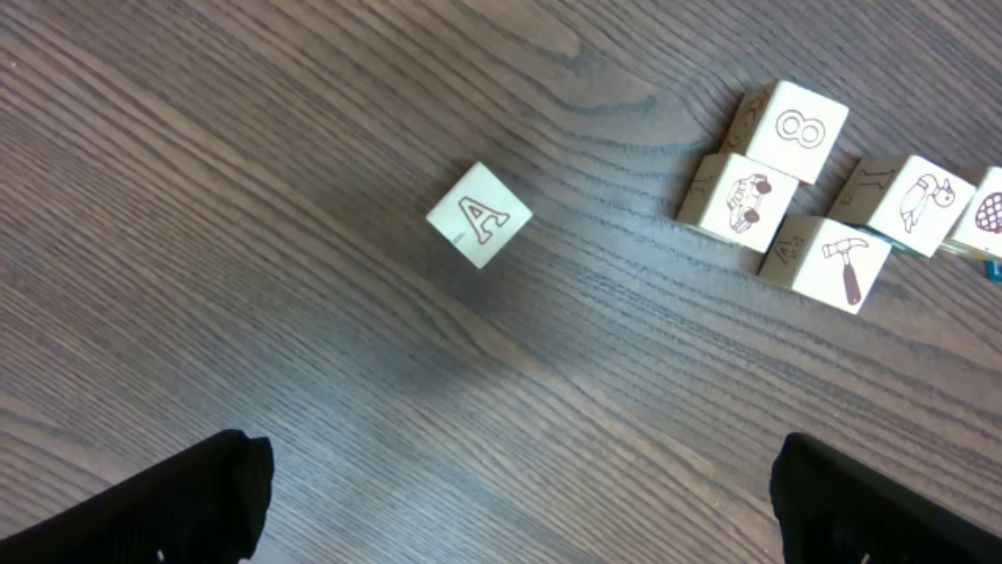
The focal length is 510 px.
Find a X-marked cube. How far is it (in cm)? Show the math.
Position in the image: (736, 204)
Edges: (694, 181), (780, 218)
Span in the image = sqrt((780 - 694)^2 + (218 - 181)^2) = 94 px
Actual span ≈ 3.6 cm
Depth = focal length * actual span / span in the image = 510 * 3.6 / 94 = 19.5 cm
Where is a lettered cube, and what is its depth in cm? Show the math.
Position in the image: (902, 198)
Edges: (886, 234), (923, 158)
Span in the image = sqrt((923 - 886)^2 + (234 - 158)^2) = 85 px
Actual span ≈ 3.1 cm
Depth = focal length * actual span / span in the image = 510 * 3.1 / 85 = 18.6 cm
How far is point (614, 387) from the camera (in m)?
0.240
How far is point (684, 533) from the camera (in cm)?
25.4
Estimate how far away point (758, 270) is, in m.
0.229
